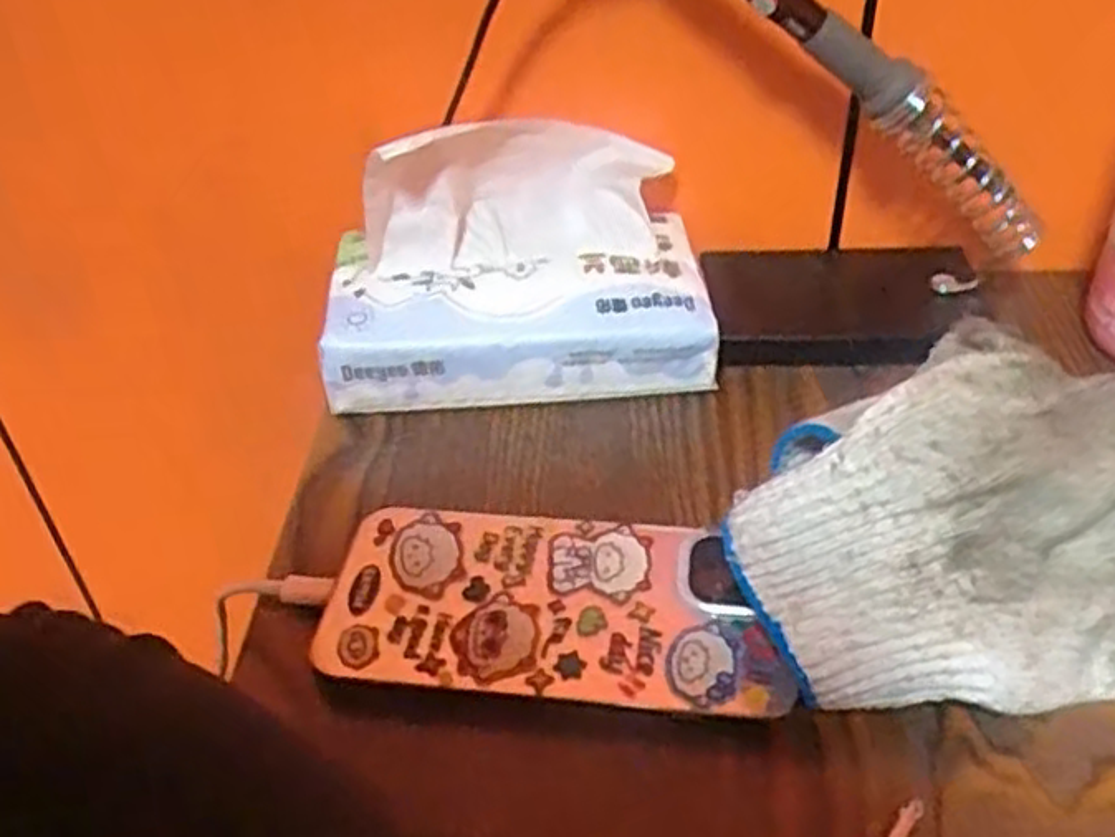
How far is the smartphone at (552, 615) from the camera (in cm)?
31.8
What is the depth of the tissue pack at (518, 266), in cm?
39.4
